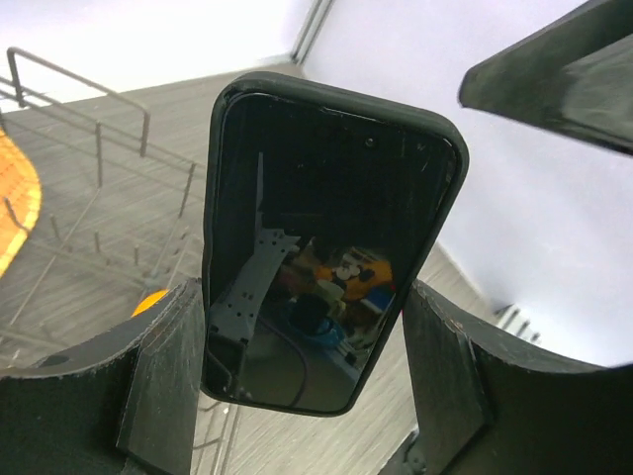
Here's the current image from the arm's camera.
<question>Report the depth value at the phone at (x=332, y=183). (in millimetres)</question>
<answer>Somewhere near 114mm.</answer>
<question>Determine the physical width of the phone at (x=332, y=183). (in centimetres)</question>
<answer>Close to 7.3cm.</answer>
